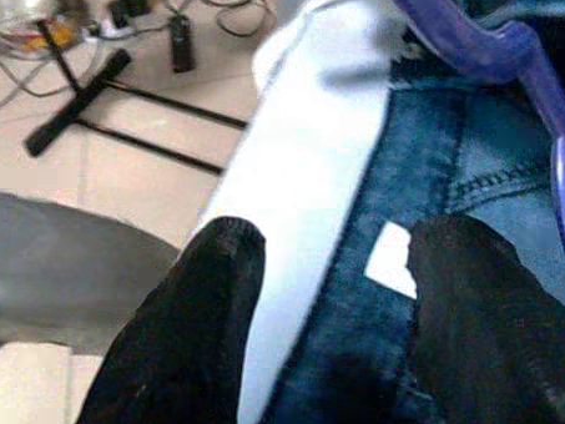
What's nearer the camera in this picture, the surface at column 391, row 116 or the surface at column 353, row 77? -> the surface at column 391, row 116
Does the surface at column 376, row 277 fall at a range of less than 6 centimeters from the camera? (Y/N) -> N
Could you tell me how far apart the surface at column 391, row 116 and the surface at column 353, row 77 really are? I need it in centimetres. -> 4.1 centimeters
At what distance from the camera does the surface at column 261, row 241 appear? I need it in centimetres. -> 10.2 centimeters
Where along the depth axis is the surface at column 467, row 342, counting from the camera? I need it in centimetres. -> 7.2 centimeters
